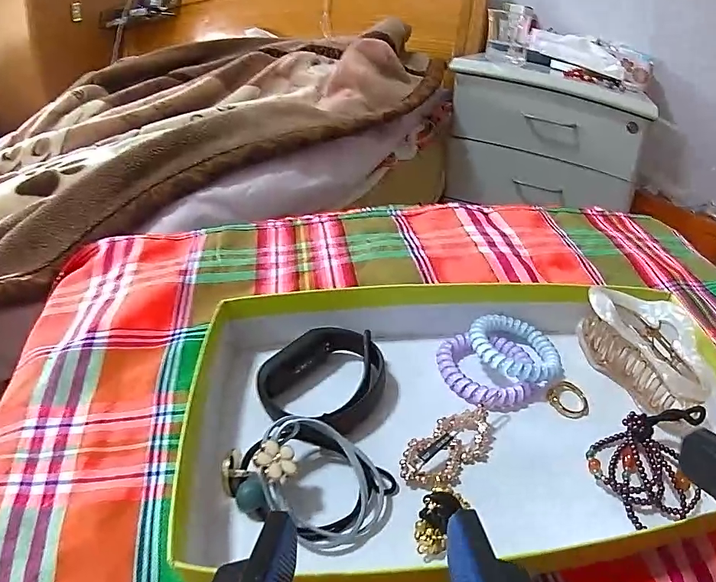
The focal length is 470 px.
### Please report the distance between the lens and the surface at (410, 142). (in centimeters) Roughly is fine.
89 centimeters

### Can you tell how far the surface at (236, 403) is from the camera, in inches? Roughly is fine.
9 inches

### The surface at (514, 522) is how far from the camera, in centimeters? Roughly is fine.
16 centimeters

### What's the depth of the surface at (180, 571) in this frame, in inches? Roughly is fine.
5 inches

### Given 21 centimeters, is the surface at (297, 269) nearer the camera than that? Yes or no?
No

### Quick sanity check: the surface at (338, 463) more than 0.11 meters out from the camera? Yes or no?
Yes

